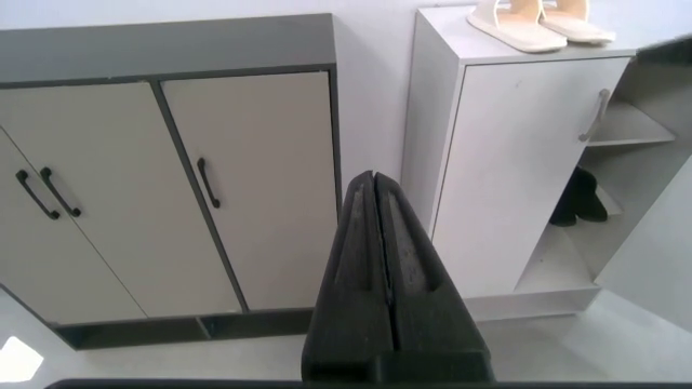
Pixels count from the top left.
Pick the farther one: the black slippers @ x=580, y=197 or the spot at x=555, y=121.
black slippers @ x=580, y=197

Is the camera more than 1600 millimeters away from the spot at x=629, y=220?
no

So how far away from us is the spot at x=68, y=314 in this picture in millimetres?
681

What depth does the camera see the spot at x=207, y=179 at in millimetres?
498

Kindly provide the distance between the spot at x=173, y=371 and the black slippers @ x=580, y=197. Measure in millimetres.
920

